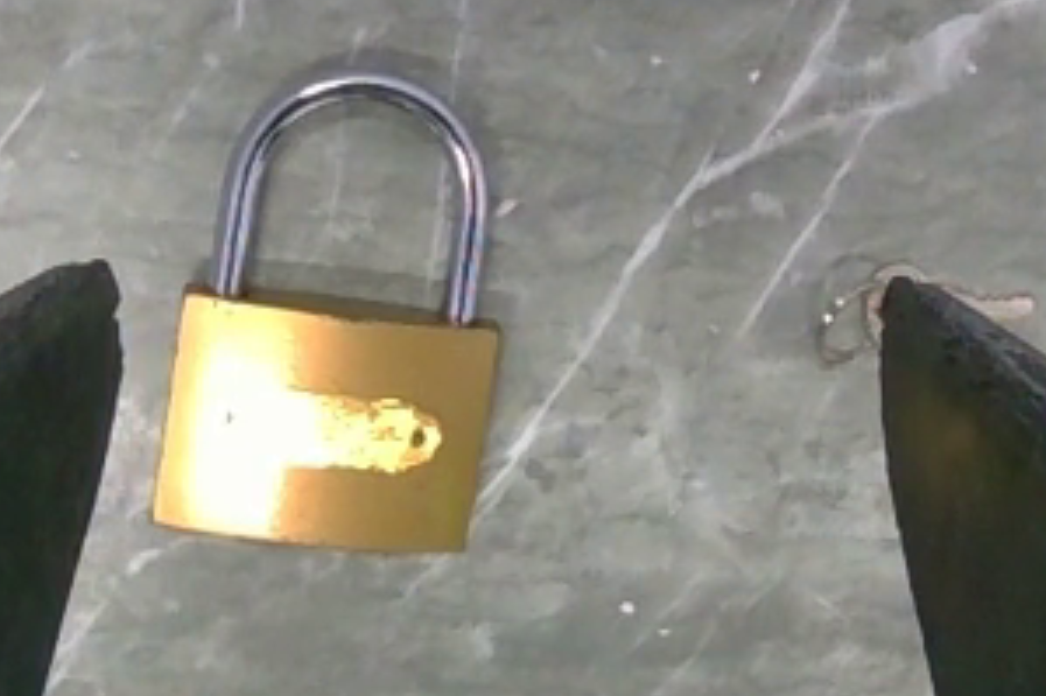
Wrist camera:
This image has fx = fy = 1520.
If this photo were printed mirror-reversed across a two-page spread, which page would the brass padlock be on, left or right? right
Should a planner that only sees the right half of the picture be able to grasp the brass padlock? no
